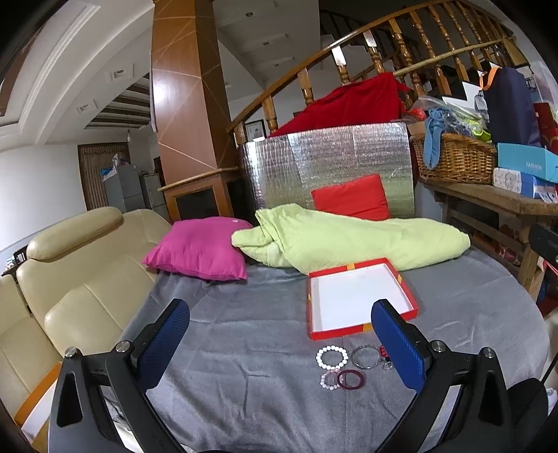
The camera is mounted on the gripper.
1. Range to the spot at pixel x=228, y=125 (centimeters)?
That's 117.3 cm.
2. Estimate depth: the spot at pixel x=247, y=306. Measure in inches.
25.4 in or so.
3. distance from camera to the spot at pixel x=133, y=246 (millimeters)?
792 mm, roughly.
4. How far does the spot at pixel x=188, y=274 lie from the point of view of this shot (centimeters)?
Close to 74.3 cm.
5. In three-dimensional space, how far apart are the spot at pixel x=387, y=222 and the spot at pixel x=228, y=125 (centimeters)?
That's roughly 105.9 cm.
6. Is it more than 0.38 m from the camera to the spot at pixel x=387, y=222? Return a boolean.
True
